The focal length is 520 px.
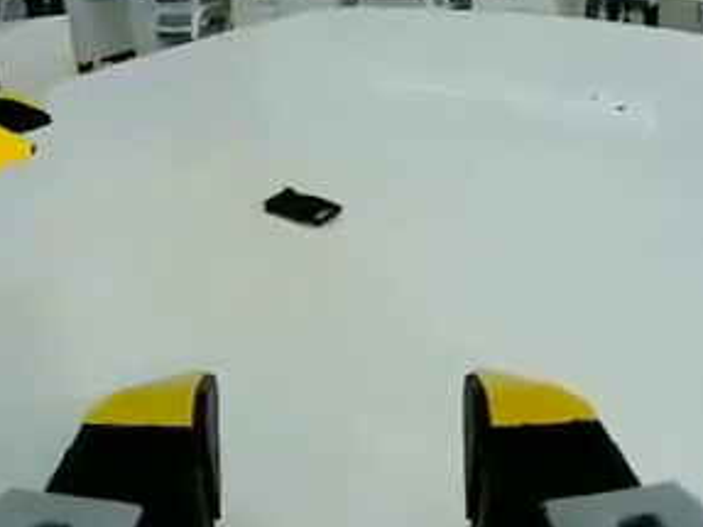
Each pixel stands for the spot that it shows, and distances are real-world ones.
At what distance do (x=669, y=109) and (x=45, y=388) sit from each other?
50.3 centimetres

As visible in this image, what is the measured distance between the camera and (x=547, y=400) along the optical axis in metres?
0.099

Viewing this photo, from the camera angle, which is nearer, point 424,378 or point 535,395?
point 535,395

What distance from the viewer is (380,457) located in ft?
0.519

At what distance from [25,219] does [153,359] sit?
184 millimetres

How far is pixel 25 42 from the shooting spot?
5.453ft

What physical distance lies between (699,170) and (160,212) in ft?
1.179

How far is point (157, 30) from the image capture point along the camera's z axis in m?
3.437

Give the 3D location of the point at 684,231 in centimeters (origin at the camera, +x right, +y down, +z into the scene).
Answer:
(18.2, -0.9, 24.1)

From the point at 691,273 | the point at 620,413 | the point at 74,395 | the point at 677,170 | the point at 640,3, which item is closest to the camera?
the point at 620,413

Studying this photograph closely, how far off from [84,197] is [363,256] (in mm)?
208

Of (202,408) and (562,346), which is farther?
(562,346)

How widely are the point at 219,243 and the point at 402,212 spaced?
0.102m

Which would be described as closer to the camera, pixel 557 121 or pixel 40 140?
pixel 557 121

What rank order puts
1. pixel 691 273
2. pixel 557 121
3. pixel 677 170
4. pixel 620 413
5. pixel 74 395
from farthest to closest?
pixel 557 121 → pixel 677 170 → pixel 691 273 → pixel 74 395 → pixel 620 413

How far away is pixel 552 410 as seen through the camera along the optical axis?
96 millimetres

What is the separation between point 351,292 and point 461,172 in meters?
0.132

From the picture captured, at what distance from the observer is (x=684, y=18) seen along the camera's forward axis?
3337mm

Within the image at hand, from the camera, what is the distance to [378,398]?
0.587 feet

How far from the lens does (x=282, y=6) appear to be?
114.49 inches

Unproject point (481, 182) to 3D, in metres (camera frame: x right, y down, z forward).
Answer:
(0.079, -0.048, 0.307)

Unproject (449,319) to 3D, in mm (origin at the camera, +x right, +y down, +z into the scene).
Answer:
(40, 24, 210)

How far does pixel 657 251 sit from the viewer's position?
230 mm
